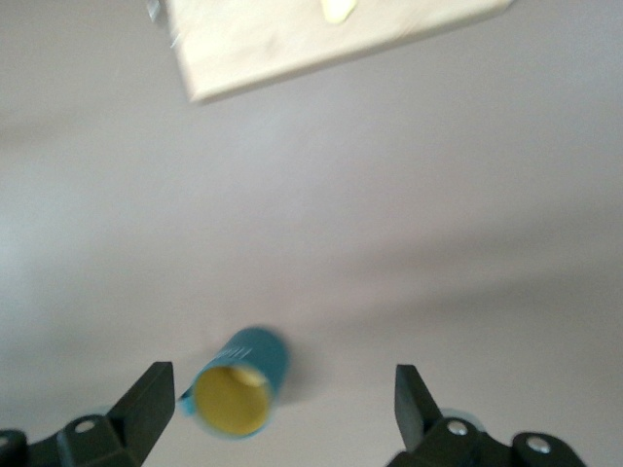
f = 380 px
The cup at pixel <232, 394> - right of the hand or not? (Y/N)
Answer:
N
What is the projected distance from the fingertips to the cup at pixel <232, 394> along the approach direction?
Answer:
Roughly 227 mm ahead of the tips.
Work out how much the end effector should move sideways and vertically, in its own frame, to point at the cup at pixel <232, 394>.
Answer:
It's 75 mm left and 140 mm down in the gripper's frame.
